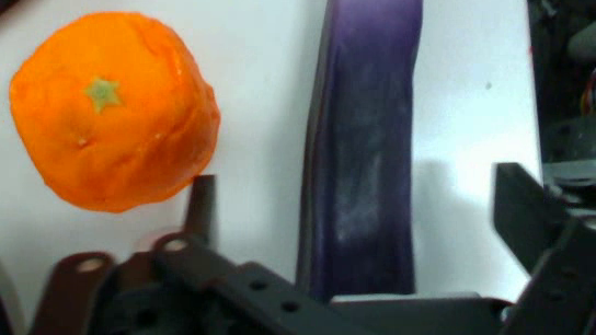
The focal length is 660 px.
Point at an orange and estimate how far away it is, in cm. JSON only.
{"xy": [113, 112], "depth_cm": 18.9}
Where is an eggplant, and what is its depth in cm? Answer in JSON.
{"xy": [365, 128], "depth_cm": 21.4}
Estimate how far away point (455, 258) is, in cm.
22.7
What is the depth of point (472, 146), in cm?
23.0
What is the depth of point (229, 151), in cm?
23.5
